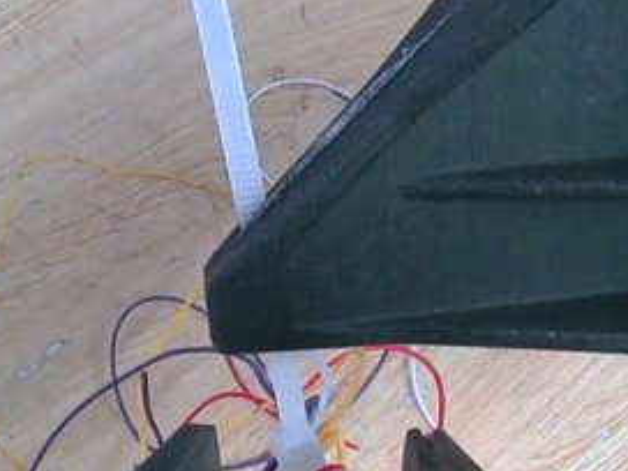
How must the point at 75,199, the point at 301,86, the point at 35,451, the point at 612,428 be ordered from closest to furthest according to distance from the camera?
the point at 35,451 < the point at 612,428 < the point at 75,199 < the point at 301,86

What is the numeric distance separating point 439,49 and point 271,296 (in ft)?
0.137

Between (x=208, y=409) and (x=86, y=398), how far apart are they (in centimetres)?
5.2

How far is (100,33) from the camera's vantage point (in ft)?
1.542

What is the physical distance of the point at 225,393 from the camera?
382 mm

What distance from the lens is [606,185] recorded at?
0.124 m

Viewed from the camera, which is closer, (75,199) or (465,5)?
(465,5)

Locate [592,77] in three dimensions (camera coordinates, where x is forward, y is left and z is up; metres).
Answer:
(0.125, -0.037, 0.021)

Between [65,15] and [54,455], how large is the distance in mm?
231

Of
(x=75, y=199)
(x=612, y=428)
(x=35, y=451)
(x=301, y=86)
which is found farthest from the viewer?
(x=301, y=86)

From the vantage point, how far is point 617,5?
0.122 meters

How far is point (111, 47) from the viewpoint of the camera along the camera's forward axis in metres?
0.467

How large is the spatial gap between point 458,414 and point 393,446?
0.033 meters

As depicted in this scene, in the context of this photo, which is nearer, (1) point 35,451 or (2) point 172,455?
(2) point 172,455

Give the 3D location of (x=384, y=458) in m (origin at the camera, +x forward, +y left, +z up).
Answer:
(0.375, -0.030, -0.094)

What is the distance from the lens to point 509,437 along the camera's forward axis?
38.5 centimetres

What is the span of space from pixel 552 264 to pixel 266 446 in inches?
10.14

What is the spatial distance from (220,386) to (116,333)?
5.1 centimetres

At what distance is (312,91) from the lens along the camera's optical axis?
466mm

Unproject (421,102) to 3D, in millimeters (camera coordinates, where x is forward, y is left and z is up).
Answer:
(125, -14, 17)

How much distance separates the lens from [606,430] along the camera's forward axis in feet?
1.285

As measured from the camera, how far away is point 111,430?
369mm

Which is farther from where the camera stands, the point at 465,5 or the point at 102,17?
the point at 102,17
